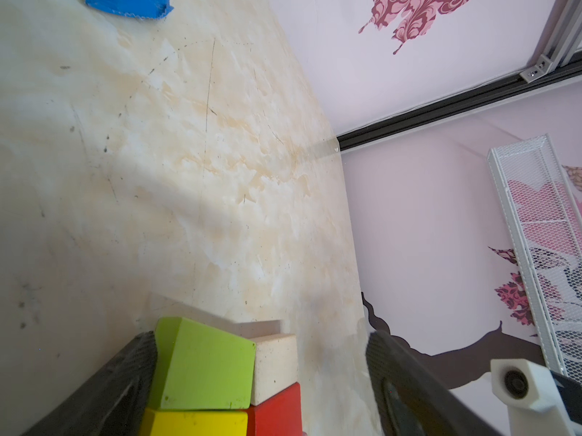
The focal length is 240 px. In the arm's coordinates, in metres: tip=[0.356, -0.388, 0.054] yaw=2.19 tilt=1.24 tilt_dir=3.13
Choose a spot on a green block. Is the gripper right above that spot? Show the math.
Green block: at (203, 374)
Going straight down, the gripper lands at: (210, 344)
Gap right in the picture ≈ -0.003 m
Gap up in the picture ≈ -0.010 m
Picture right, in the arm's axes = (cos(yaw), sin(yaw)) = (cos(2.19), sin(2.19)) = (-0.580, 0.814)
Picture up, in the arm's axes = (-sin(yaw), cos(yaw)) = (-0.814, -0.580)
Move = gap right · picture right + gap up · picture up = -0.003 · (-0.580, 0.814) + (-0.010) · (-0.814, -0.580) = (0.010, 0.003) m
Target = tip + move = (0.356, -0.388) + (0.010, 0.003) = (0.366, -0.385) m
Length of the move = √(0.010² + 0.003²) = 0.010 m
Lined up (within 0.02 m)? 0.010 < 0.02, so yes
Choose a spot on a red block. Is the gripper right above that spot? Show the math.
Red block: at (276, 415)
Going straight down, the gripper lands at: (210, 344)
Gap right in the picture ≈ 0.064 m
Gap up in the picture ≈ -0.039 m
Picture right, in the arm's axes = (cos(yaw), sin(yaw)) = (cos(2.19), sin(2.19)) = (-0.580, 0.814)
Picture up, in the arm's axes = (-sin(yaw), cos(yaw)) = (-0.814, -0.580)
Move = gap right · picture right + gap up · picture up = 0.064 · (-0.580, 0.814) + (-0.039) · (-0.814, -0.580) = (-0.005, 0.075) m
Target = tip + move = (0.356, -0.388) + (-0.005, 0.075) = (0.351, -0.313) m
Length of the move = √((-0.005)² + 0.075²) = 0.075 m
Lined up (within 0.02 m)? 0.075 ≥ 0.02, so no
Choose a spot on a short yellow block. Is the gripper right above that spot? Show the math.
Short yellow block: at (223, 420)
Going straight down, the gripper lands at: (210, 344)
Gap right in the picture ≈ 0.013 m
Gap up in the picture ≈ -0.029 m
Picture right, in the arm's axes = (cos(yaw), sin(yaw)) = (cos(2.19), sin(2.19)) = (-0.580, 0.814)
Picture up, in the arm's axes = (-sin(yaw), cos(yaw)) = (-0.814, -0.580)
Move = gap right · picture right + gap up · picture up = 0.013 · (-0.580, 0.814) + (-0.029) · (-0.814, -0.580) = (0.016, 0.027) m
Target = tip + move = (0.356, -0.388) + (0.016, 0.027) = (0.372, -0.361) m
Length of the move = √(0.016² + 0.027²) = 0.031 m
Lined up (within 0.02 m)? 0.031 ≥ 0.02, so no
